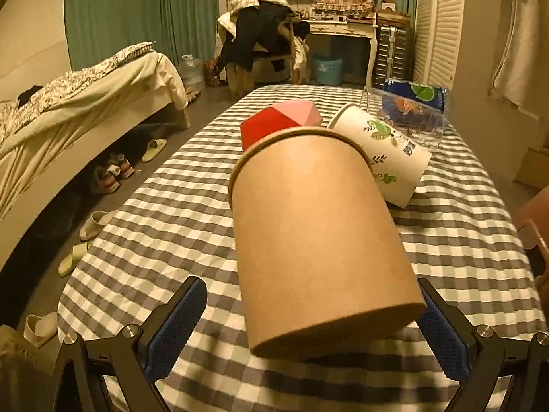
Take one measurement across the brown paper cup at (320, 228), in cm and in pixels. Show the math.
Real span ≈ 6.6 cm
Edges: (234, 242), (391, 218)
Span in the image = √((391 − 234)² + (242 − 218)²) = 159 px
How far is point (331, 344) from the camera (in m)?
0.086
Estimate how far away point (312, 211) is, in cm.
8.7
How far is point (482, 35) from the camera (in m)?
0.695
